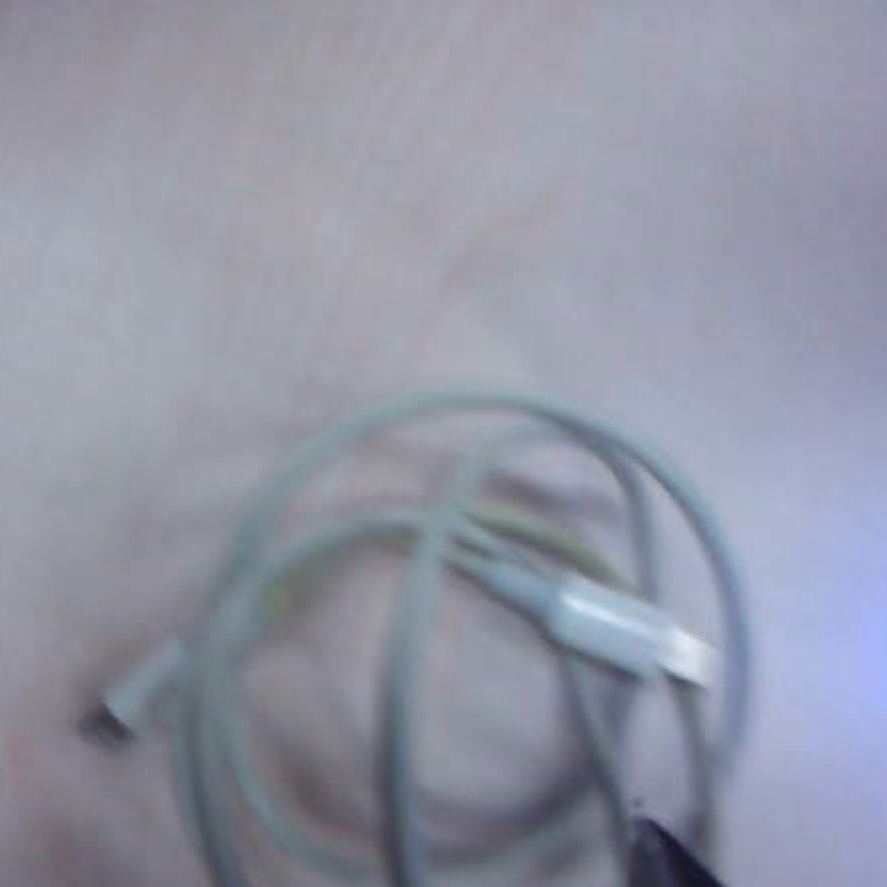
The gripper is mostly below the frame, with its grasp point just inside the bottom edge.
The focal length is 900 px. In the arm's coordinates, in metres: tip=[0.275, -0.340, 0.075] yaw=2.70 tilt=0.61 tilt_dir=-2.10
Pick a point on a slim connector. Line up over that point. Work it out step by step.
Slim connector: pixel (124, 708)
Spot straight below the gripper: (291, 756)
Offset right in the image ≈ -0.025 m
Offset up in the image ≈ 0.007 m
Image right, in the arm's axes = (cos(yaw), sin(yaw)) = (cos(2.70), sin(2.70)) = (-0.904, 0.427)
Image up, in the arm's axes = (-sin(yaw), cos(yaw)) = (-0.427, -0.904)
Move = offset right × image right + offset up × image up = -0.025 × (-0.904, 0.427) + 0.007 × (-0.427, -0.904) = (0.020, -0.017) m
New position = tip + move = (0.275, -0.340) + (0.020, -0.017) = (0.295, -0.357) m
Length of the move = √(0.020² + (-0.017)²) = 0.026 m
Lined up before moving (within 0.02 m)? 0.026 ≥ 0.02, so no
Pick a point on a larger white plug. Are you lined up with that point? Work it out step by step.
Larger white plug: pixel (624, 630)
Spot straight below the gripper: (291, 756)
Offset right in the image ≈ 0.054 m
Offset up in the image ≈ 0.020 m
Image right, in the arm's axes = (cos(yaw), sin(yaw)) = (cos(2.70), sin(2.70)) = (-0.904, 0.427)
Image up, in the arm's axes = (-sin(yaw), cos(yaw)) = (-0.427, -0.904)
Move = offset right × image right + offset up × image up = 0.054 × (-0.904, 0.427) + 0.020 × (-0.427, -0.904) = (-0.057, 0.005) m
New position = tip + move = (0.275, -0.340) + (-0.057, 0.005) = (0.218, -0.335) m
Length of the move = √((-0.057)² + 0.005²) = 0.057 m
Lined up (within 0.02 m)? 0.057 ≥ 0.02, so no
